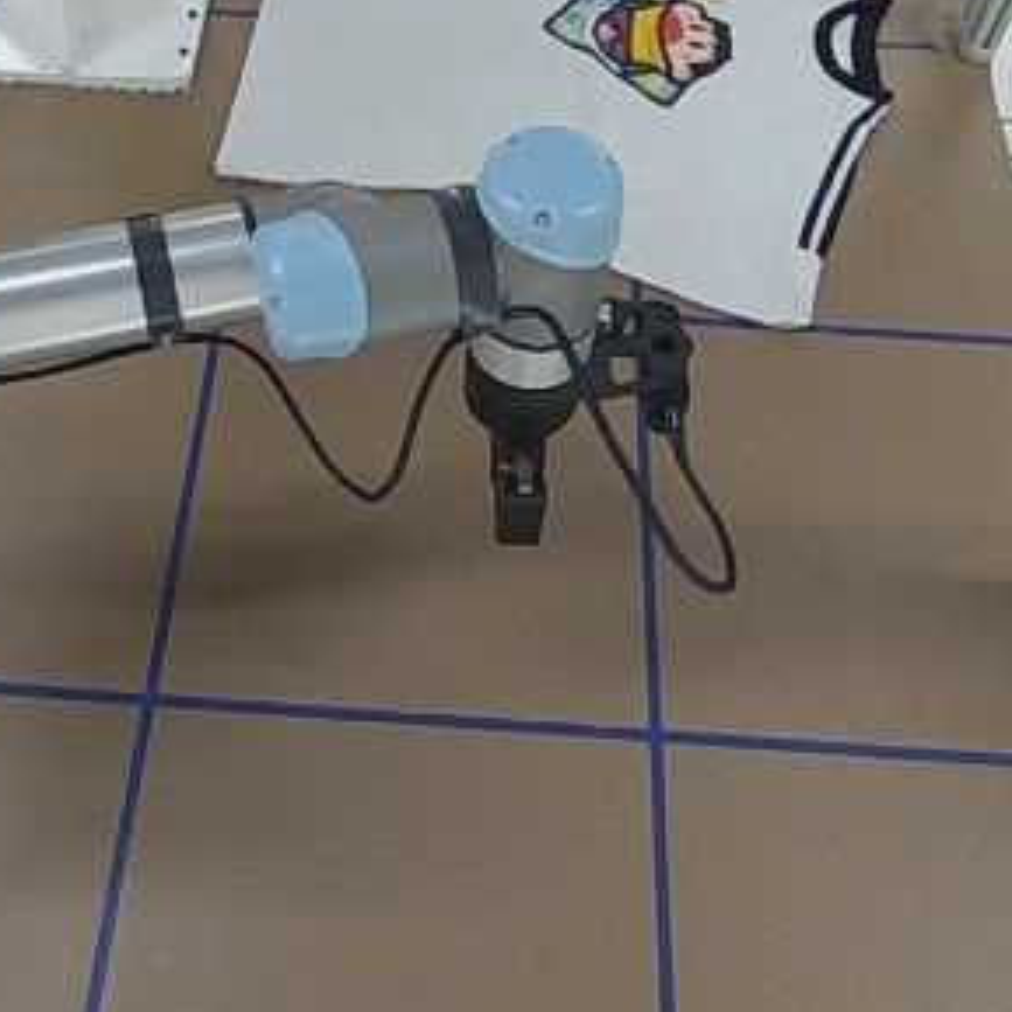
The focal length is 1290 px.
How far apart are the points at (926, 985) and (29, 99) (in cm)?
115.8
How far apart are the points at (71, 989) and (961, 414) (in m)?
0.878
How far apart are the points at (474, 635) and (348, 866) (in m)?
0.205
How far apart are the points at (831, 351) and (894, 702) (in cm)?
33.7
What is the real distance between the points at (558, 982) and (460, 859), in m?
0.105
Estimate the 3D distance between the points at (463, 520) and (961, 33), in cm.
81.2
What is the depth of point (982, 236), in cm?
129.8
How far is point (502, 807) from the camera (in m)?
0.978
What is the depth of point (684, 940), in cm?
92.4
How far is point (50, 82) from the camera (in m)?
1.408
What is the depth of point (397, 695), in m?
1.027
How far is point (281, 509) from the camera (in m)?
1.116
